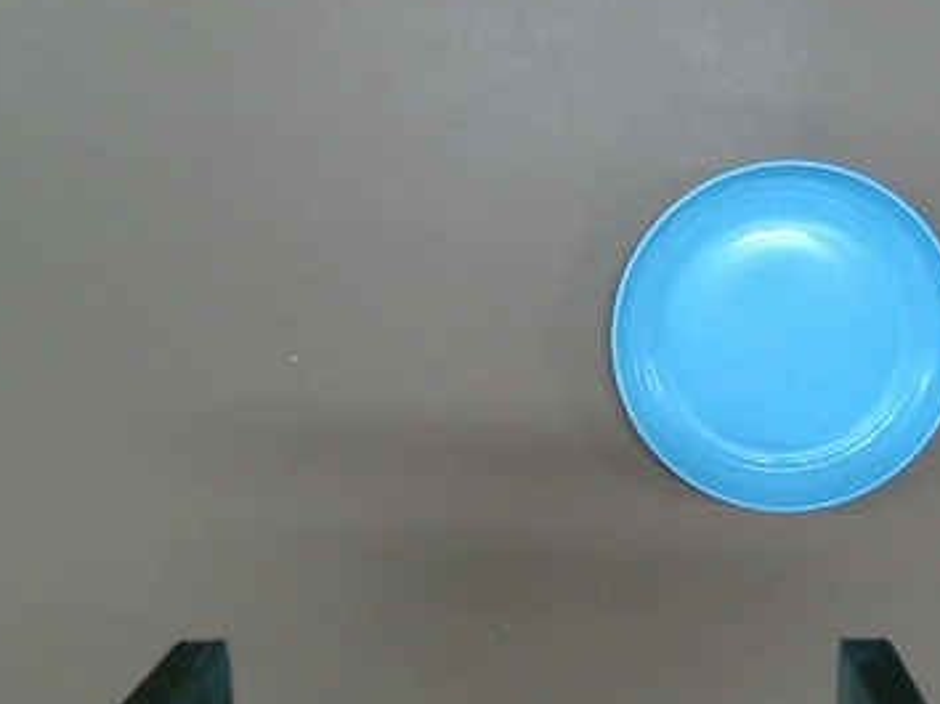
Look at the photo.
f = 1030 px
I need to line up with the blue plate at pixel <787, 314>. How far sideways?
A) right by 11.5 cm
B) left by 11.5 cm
A
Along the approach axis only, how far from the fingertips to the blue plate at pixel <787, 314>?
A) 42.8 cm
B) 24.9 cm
A
